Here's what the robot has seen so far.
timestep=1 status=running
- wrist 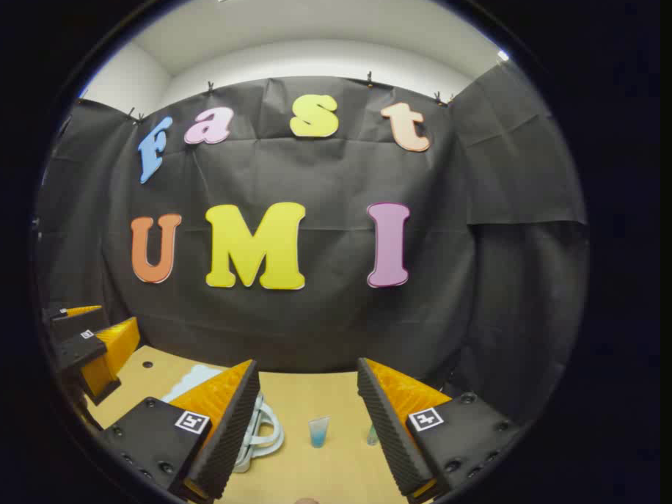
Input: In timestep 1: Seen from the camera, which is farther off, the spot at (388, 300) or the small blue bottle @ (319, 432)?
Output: the spot at (388, 300)
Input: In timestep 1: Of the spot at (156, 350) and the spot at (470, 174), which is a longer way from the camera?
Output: the spot at (470, 174)
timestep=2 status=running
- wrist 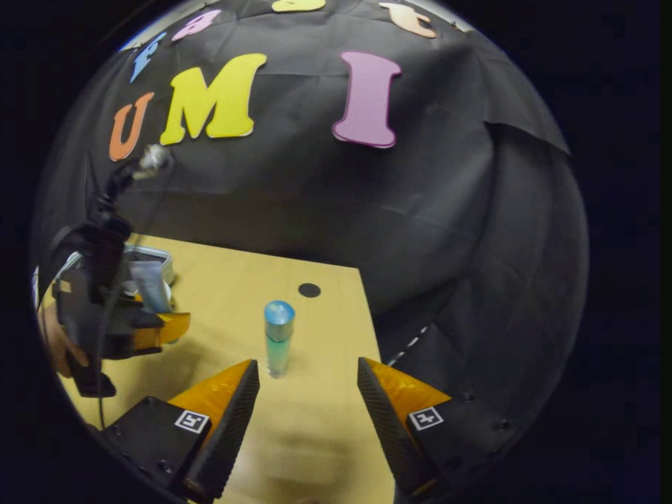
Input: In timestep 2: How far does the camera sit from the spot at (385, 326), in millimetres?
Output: ~917 mm
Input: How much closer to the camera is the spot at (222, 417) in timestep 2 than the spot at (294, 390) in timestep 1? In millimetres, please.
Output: 601 mm
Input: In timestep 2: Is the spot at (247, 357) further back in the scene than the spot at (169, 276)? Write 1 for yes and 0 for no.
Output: 0
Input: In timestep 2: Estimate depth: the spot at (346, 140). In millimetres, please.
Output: ~578 mm
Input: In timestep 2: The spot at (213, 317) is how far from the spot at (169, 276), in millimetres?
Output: ~178 mm
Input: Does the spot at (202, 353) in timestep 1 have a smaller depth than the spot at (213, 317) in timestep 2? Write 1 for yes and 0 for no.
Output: 0
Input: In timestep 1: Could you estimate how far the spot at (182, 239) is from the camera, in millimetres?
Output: ~776 mm
